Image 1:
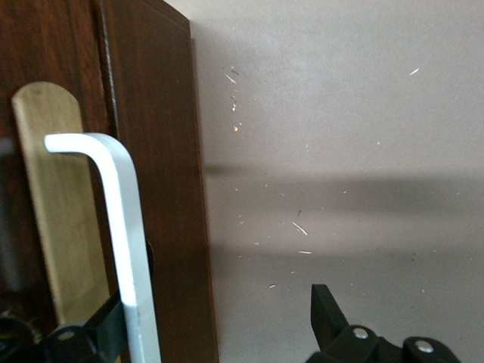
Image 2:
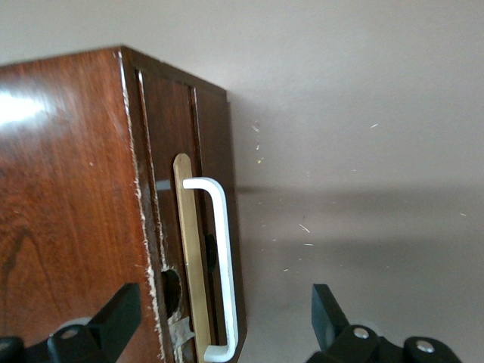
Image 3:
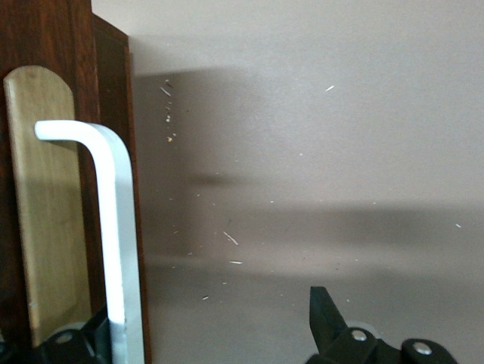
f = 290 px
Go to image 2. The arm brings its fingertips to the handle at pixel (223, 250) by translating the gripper 6 mm to the left, 4 mm up and 70 mm forward.
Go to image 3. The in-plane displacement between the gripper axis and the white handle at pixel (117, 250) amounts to 37 mm to the left and 42 mm up.
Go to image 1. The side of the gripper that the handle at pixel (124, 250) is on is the left.
